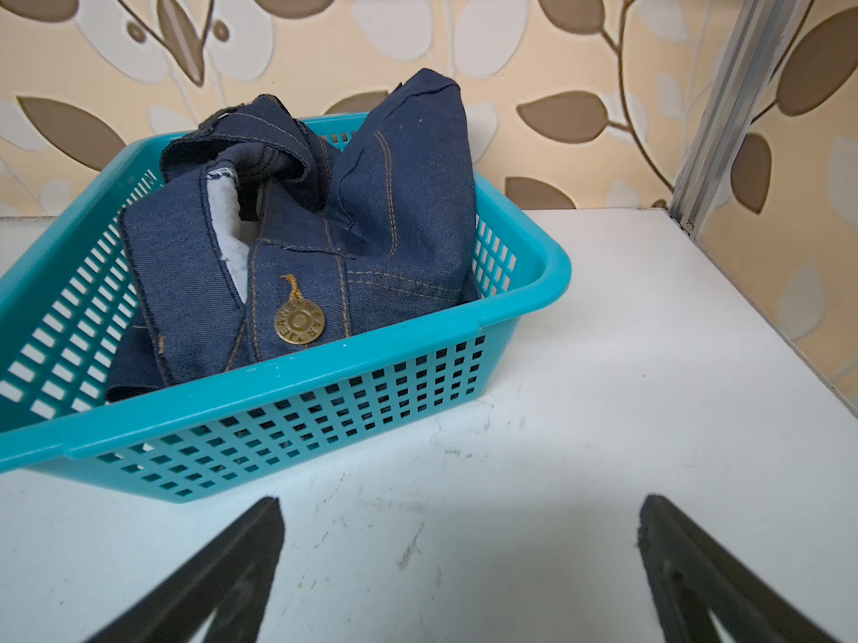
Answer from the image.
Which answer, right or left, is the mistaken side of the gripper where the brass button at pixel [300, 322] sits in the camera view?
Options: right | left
right
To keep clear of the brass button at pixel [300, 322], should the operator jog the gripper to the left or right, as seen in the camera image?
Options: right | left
right
